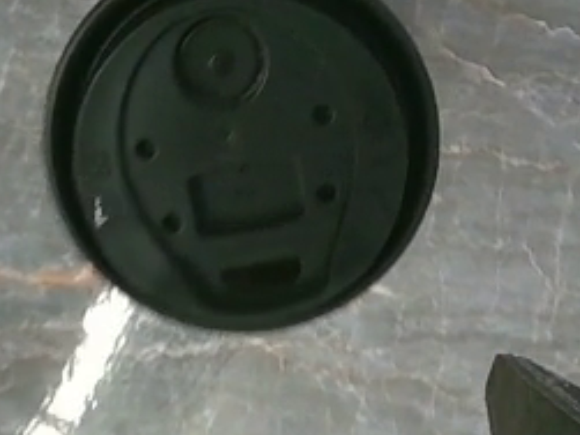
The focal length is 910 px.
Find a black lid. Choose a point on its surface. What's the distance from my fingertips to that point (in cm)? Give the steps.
Where the fingertips would meet: at (233, 380), depth ~ 14.9 cm
Black lid: at (241, 135), depth ~ 19.2 cm
Ahead = object depth - fingertip depth = 19.2 - 14.9 = 4.3 cm
Right of the fingertips ~ 0.1 cm
Down from the fingertips ~ -4.6 cm
Distance = sqrt(ahead**2 + right**2 + down**2) = sqrt(4.3**2 + 0.1**2 + (-4.6)**2) = 6.3 cm
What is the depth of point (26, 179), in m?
0.300
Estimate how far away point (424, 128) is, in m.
0.196
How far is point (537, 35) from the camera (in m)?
0.284
